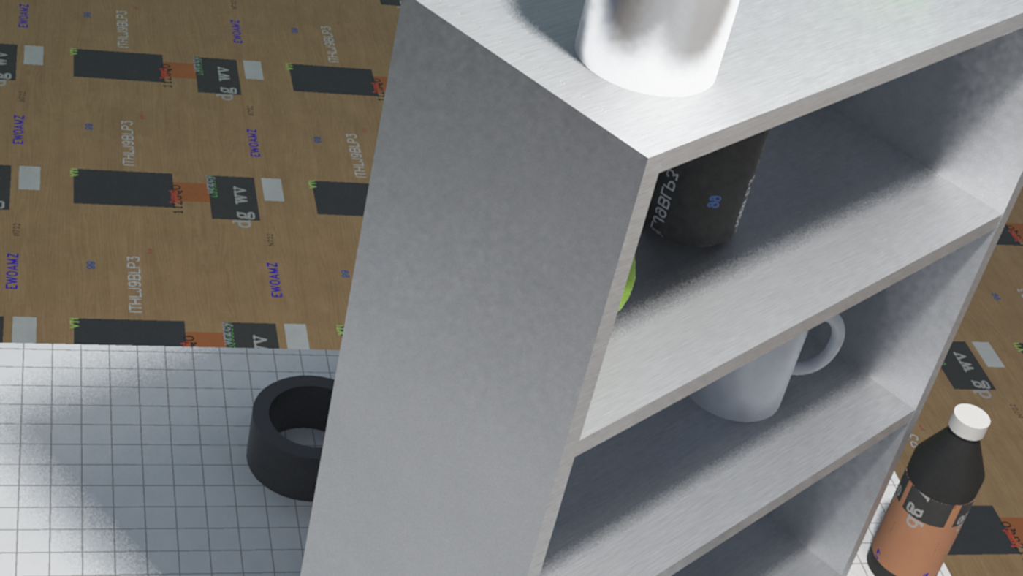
### Find the depth of the spot at (842, 196). Answer in m. Leave out the unit.
1.163

### For this image, determine the depth of the bottle @ (932, 498). Answer in m. Leave out the unit.
1.359

### Compared with the spot at (10, 487), is the spot at (728, 208) farther from the camera?
No.

### For the spot at (653, 123) and the spot at (665, 179), which is farther from the camera?
spot at (665, 179)

### Report the depth value at the spot at (337, 319). Answer in m. Leave out the unit.
2.578

